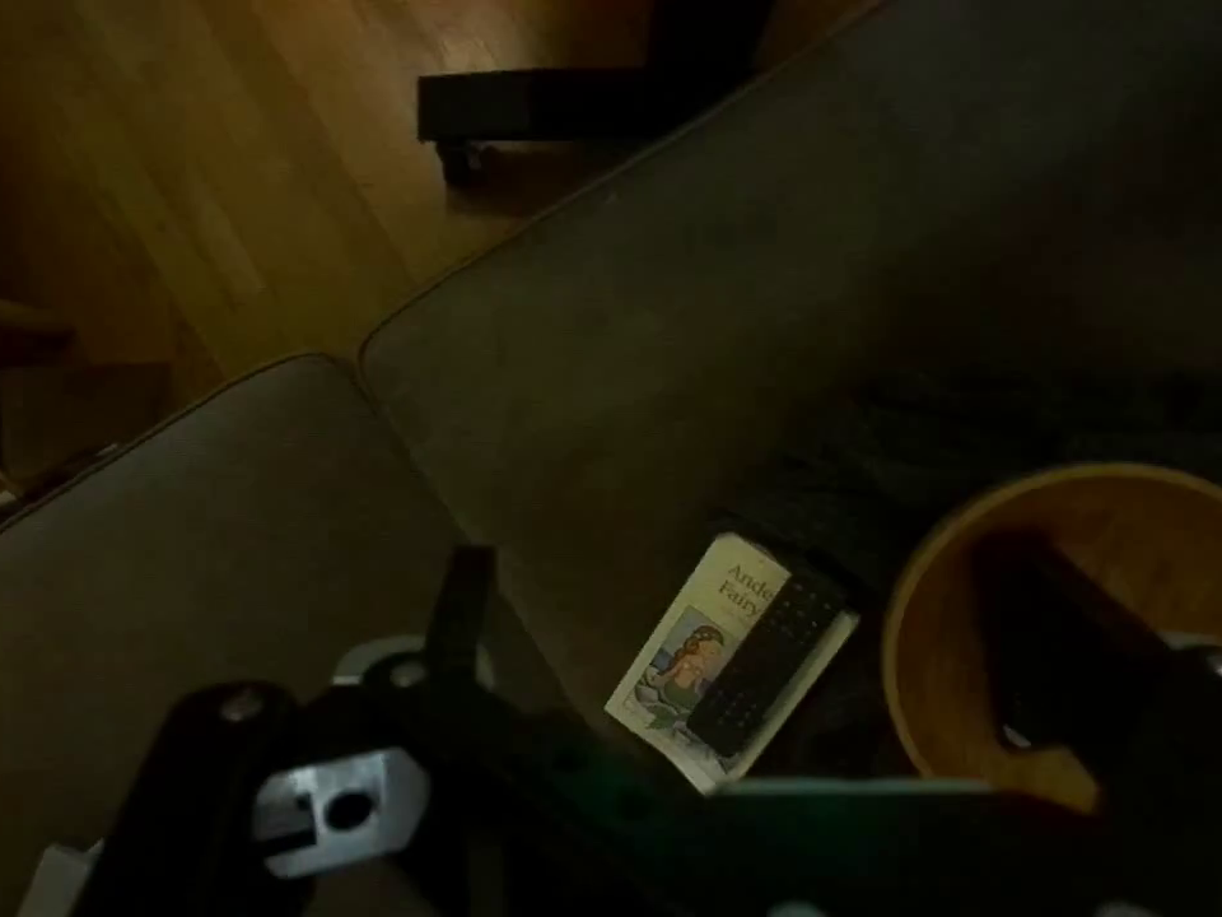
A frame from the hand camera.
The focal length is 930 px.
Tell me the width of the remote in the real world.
Around 49mm
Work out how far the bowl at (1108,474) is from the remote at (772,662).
Around 270mm
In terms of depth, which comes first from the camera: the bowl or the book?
The bowl
